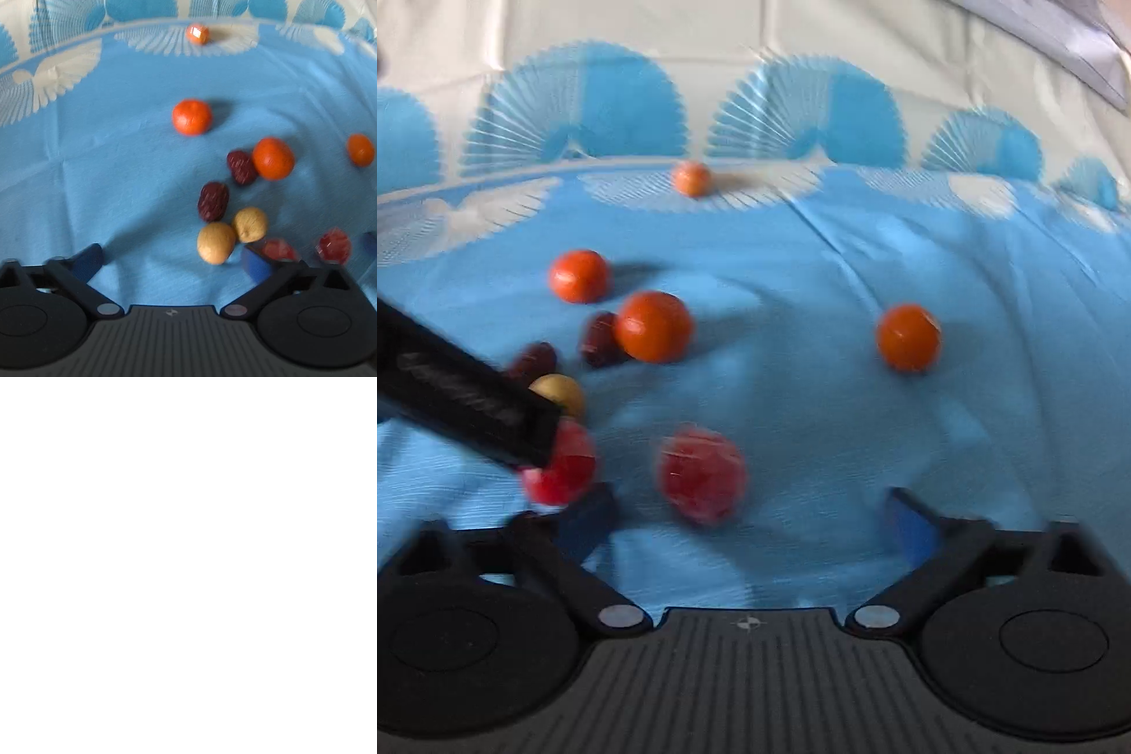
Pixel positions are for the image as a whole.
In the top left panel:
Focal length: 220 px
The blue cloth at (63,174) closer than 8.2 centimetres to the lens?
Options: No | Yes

No

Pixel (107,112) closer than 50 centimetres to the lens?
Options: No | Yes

Yes

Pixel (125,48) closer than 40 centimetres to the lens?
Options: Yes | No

Yes

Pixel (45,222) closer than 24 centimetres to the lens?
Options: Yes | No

Yes

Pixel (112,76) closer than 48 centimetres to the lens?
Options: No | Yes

Yes

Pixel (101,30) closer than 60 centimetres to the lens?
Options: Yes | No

Yes

